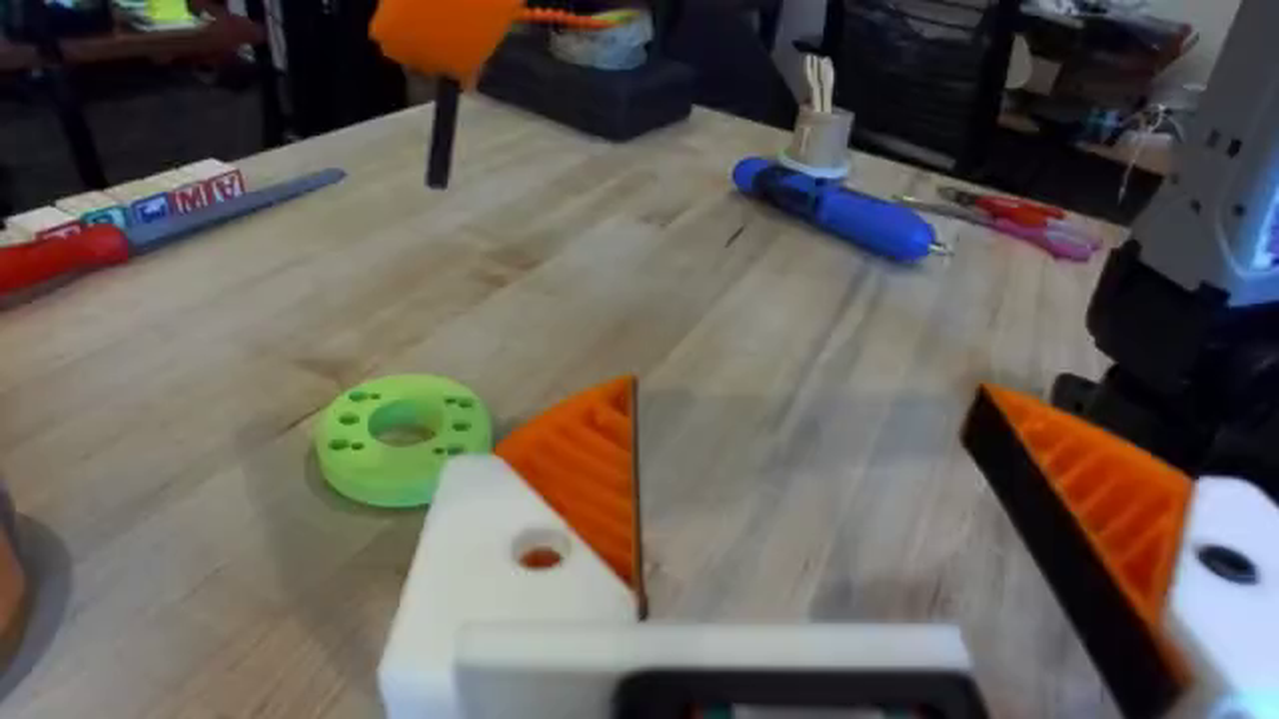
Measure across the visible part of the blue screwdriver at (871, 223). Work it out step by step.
Real size ≈ 22.0 cm
Opposite edges: (735, 172), (950, 253)
Size in the image = sqrt((950 - 735)^2 + (253 - 172)^2) = 230 px
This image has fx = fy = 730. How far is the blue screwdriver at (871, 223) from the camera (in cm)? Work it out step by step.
Distance = focal length * real size / size in the image = 730 * 22.0 / 230 = 69.8 cm
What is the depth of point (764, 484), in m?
0.410
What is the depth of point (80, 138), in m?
0.698
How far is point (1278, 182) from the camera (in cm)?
28.9
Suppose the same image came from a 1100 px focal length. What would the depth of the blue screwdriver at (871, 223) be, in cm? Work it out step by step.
Distance = focal length * real size / size in the image = 1100 * 22.0 / 230 = 105.2 cm
